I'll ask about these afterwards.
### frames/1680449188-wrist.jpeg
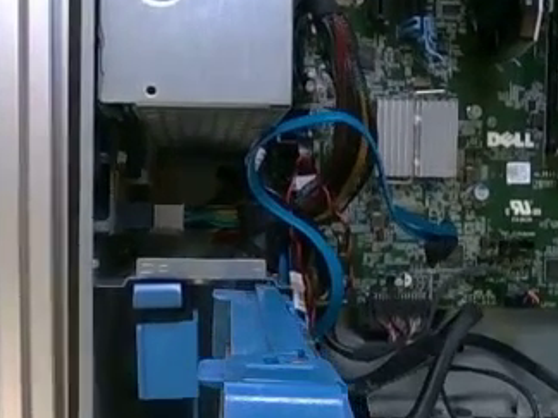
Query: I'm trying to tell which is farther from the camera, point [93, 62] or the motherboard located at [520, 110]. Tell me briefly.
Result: That would be the motherboard located at [520, 110].
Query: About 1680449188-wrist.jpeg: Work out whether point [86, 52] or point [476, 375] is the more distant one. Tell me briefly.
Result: Point [476, 375] is deeper.
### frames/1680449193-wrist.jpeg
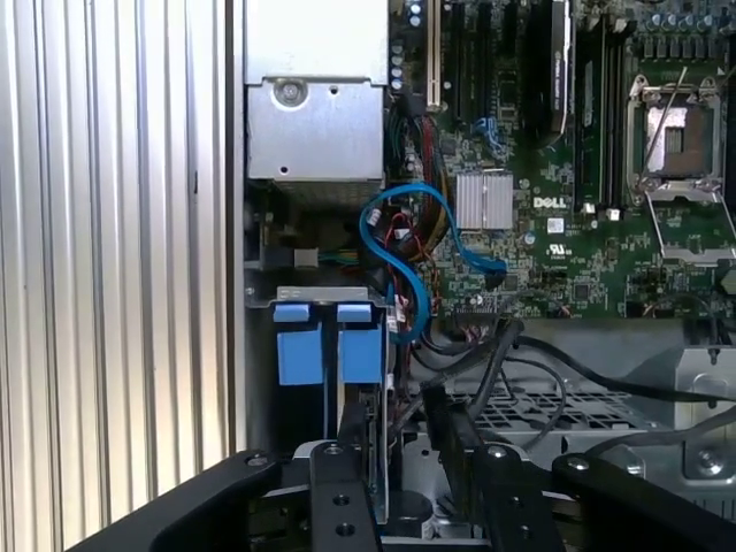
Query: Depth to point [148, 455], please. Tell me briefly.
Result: Point [148, 455] sits about 37.9 cm away.
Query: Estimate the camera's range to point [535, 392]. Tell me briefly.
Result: Estimated at 37.3 cm.
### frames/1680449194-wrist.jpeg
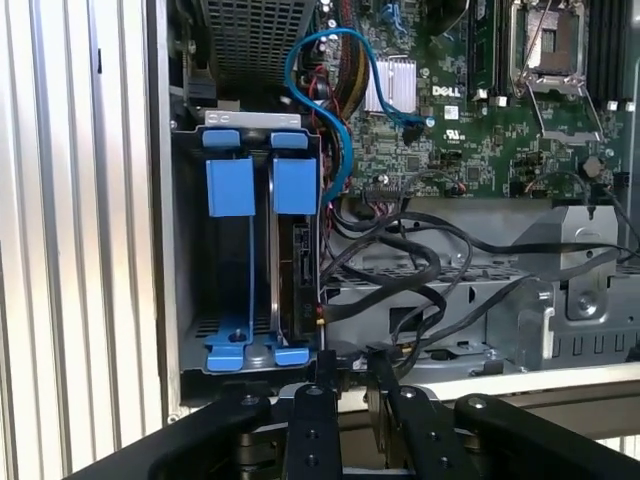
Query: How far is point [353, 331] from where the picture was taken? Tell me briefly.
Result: Looks like 25.8 cm.
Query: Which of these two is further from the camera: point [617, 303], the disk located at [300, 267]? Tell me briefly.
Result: The farther one is point [617, 303].
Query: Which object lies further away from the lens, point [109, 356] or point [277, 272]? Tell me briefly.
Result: That would be point [109, 356].
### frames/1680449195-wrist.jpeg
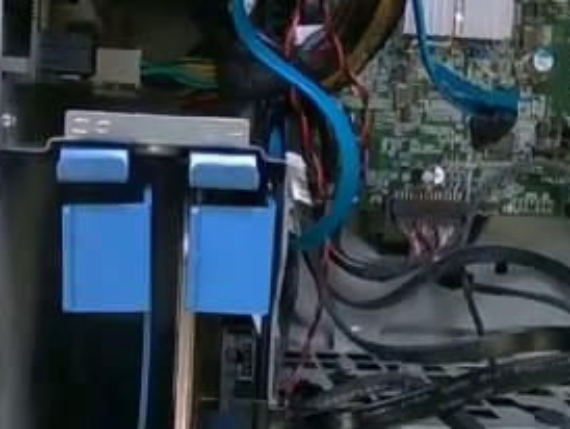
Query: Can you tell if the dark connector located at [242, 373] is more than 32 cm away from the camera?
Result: no
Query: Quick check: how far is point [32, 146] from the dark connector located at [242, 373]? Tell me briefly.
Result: About 7.7 cm, straight-line.
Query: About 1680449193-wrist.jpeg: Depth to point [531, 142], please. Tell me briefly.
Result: Estimated at 35.6 cm.
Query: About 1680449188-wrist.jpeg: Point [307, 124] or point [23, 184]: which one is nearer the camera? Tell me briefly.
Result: That would be point [307, 124].
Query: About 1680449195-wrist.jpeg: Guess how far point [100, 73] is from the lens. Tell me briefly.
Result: That's 24.1 cm.
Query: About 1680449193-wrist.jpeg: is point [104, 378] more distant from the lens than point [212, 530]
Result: yes
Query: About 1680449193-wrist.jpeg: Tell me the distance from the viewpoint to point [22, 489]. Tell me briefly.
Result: Roughly 37.4 cm.
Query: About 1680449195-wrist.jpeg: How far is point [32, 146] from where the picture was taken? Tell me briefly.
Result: The camera is 19.4 cm from point [32, 146].
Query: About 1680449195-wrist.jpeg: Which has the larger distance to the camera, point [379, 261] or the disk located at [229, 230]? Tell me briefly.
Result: I'd go with point [379, 261].
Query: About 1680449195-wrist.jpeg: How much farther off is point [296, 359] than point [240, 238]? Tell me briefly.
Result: 14.1 cm farther.
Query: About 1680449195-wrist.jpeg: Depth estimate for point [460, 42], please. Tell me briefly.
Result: 34.0 cm from the camera.
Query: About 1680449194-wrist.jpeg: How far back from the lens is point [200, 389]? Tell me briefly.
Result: It's about 18.2 cm away.
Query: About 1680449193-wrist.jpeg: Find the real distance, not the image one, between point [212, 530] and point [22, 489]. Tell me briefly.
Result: The distance is about 39.7 cm.
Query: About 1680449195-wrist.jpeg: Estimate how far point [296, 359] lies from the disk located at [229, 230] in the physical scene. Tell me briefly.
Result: Roughly 15.3 cm.
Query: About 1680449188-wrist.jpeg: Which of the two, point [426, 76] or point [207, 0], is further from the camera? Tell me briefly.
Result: Probably point [426, 76].
